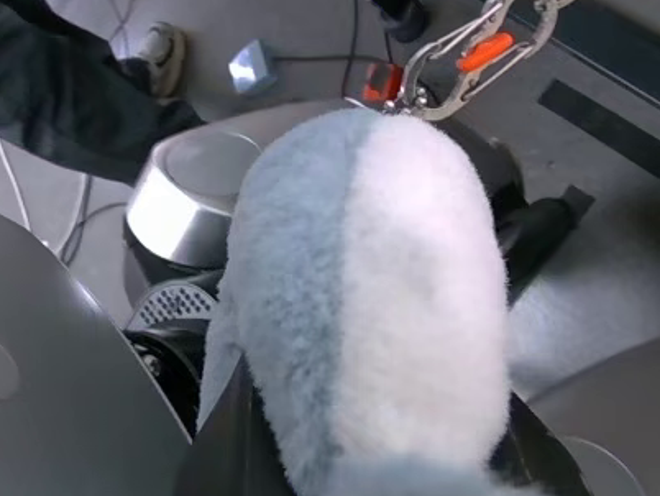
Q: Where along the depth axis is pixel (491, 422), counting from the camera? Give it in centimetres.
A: 6.4 centimetres.
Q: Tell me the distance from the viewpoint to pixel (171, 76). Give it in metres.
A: 1.196 metres.
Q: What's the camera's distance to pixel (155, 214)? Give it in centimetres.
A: 32.5 centimetres.
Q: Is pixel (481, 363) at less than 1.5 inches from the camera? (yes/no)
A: No.
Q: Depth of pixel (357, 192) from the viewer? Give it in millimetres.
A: 68 millimetres.
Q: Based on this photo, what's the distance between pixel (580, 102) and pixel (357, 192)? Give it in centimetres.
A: 85.9 centimetres.
